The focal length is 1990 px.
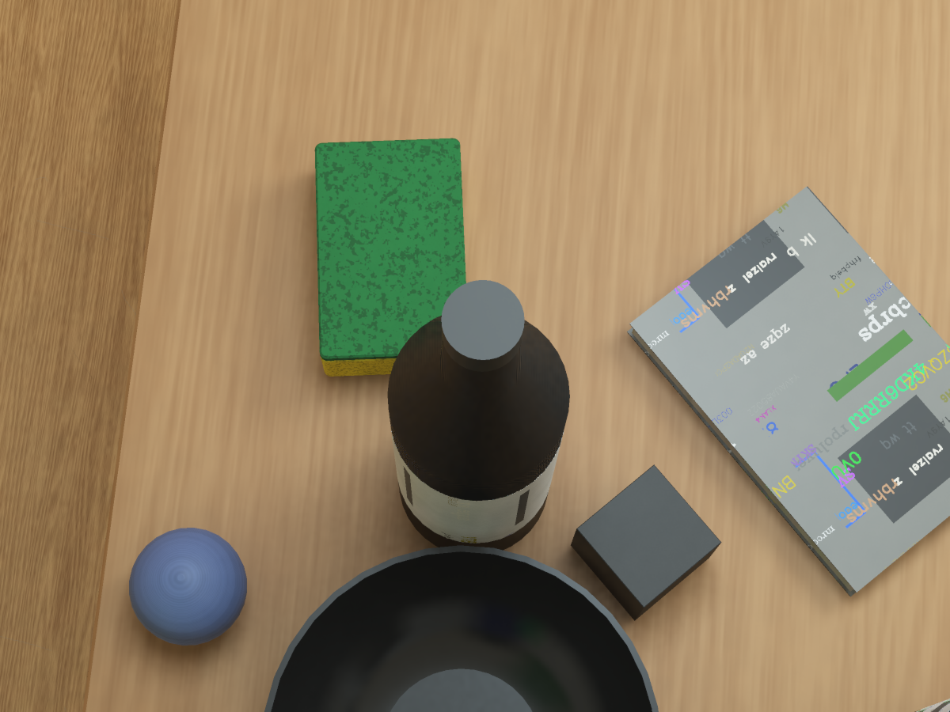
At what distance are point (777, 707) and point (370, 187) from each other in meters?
0.330

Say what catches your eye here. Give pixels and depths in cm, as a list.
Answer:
- sponge (385,246): 99.8 cm
- ball (188,586): 93.5 cm

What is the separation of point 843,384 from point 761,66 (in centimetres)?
18.4

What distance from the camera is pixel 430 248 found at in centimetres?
99.8

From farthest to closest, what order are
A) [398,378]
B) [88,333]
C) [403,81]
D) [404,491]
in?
[88,333], [403,81], [404,491], [398,378]

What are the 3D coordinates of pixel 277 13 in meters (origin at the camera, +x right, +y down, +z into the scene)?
(-0.106, -0.185, 1.071)

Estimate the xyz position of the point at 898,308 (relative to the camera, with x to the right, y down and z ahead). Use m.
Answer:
(0.216, -0.024, 1.016)

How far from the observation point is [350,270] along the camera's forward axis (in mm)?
994

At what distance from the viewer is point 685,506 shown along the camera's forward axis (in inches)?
37.59

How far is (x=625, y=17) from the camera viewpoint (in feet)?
3.521

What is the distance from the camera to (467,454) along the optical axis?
801mm

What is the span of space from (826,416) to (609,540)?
0.136 metres

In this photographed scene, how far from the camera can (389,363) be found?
99.8 centimetres

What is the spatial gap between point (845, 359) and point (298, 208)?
0.965 ft

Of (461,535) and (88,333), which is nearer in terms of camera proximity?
(461,535)

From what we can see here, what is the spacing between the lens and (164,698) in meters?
0.977

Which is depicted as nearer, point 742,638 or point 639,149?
point 742,638

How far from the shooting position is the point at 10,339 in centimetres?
164.6
